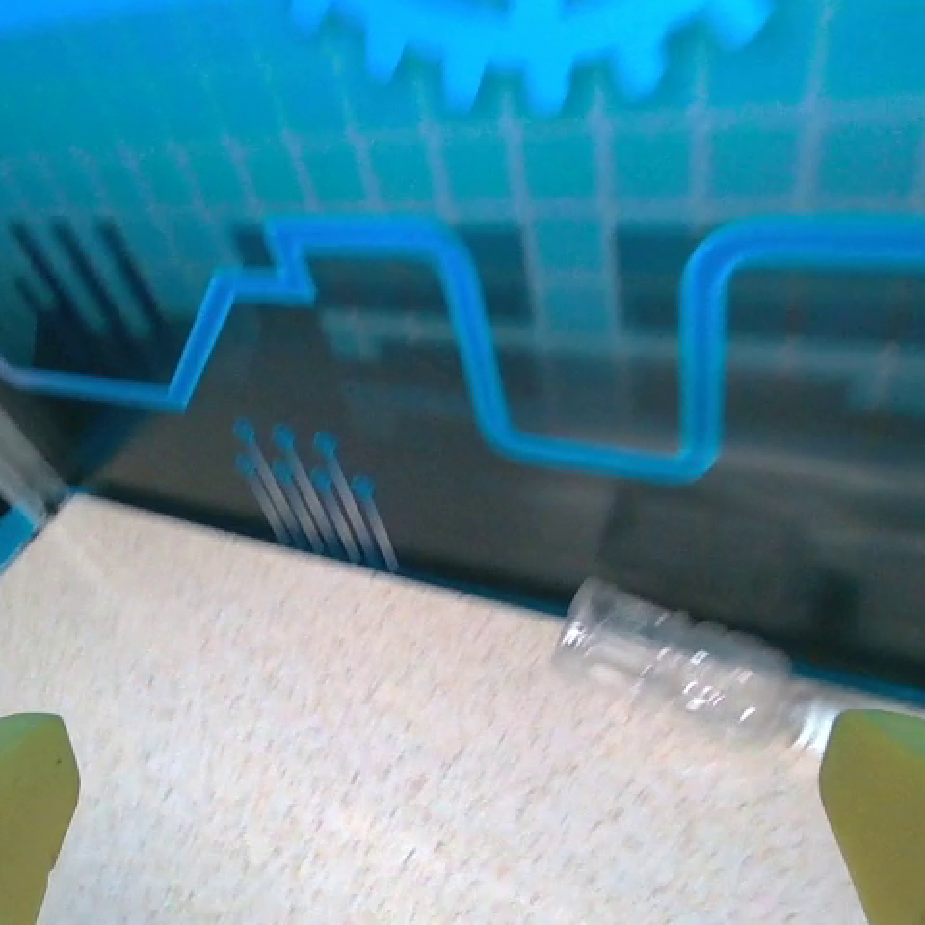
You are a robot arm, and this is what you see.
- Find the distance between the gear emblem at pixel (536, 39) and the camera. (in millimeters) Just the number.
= 278
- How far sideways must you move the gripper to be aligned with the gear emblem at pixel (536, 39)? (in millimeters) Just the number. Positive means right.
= 35
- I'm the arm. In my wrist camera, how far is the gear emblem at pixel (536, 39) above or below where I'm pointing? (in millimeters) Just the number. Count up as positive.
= 93
